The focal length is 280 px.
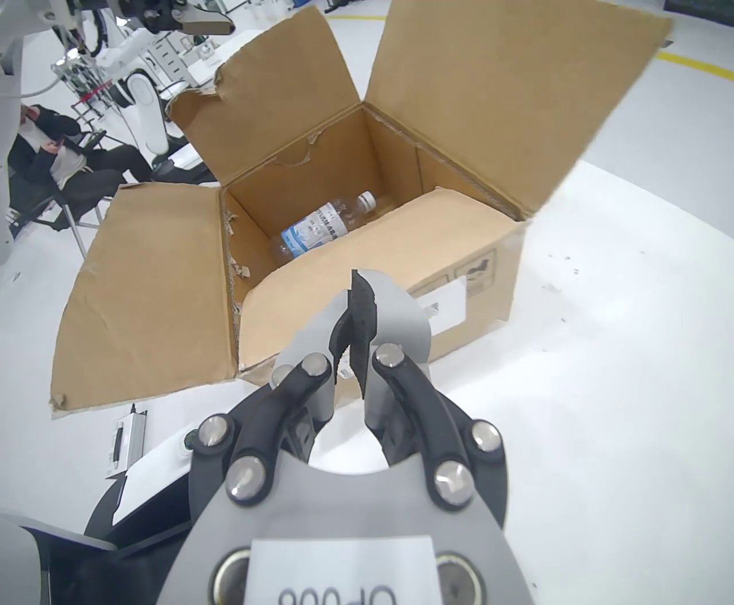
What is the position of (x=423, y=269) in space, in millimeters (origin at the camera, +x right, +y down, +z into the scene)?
(49, -17, 190)

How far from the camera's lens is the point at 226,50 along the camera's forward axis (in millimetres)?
1761

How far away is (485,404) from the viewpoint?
27.2 cm

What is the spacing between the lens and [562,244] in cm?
32.2

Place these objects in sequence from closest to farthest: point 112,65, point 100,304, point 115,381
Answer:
point 115,381, point 100,304, point 112,65

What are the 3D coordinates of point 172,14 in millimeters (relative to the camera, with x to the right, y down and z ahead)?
(-164, -260, 230)

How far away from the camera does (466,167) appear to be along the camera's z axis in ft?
0.743

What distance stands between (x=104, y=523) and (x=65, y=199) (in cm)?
206.9

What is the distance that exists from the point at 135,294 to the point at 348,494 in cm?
25.2

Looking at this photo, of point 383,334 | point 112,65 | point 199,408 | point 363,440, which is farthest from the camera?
point 112,65

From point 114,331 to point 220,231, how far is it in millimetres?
148

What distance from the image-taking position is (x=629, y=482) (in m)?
0.200

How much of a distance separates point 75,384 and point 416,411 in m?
0.224

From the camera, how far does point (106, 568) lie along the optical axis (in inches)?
20.18

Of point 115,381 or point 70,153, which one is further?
point 70,153

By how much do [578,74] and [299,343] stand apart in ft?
0.708

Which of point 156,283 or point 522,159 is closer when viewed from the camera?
point 522,159

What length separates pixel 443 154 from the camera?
0.803 feet

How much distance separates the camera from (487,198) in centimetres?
20.8

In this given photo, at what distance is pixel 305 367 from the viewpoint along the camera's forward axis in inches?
3.30

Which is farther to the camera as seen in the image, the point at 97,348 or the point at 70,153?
the point at 70,153

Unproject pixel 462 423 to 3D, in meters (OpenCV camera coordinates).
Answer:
(0.030, 0.035, 0.072)

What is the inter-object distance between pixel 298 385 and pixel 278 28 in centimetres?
40.6
